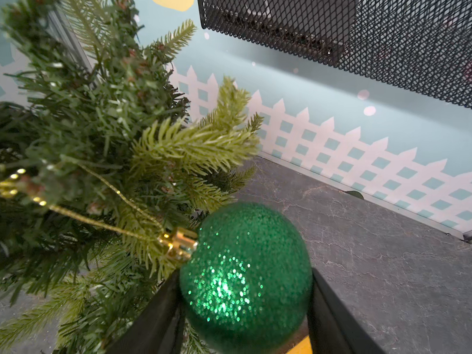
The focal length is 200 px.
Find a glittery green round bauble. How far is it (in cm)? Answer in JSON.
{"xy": [246, 274], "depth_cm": 7.6}
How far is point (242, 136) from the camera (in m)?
0.100
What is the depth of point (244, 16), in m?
0.218
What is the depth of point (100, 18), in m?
0.151
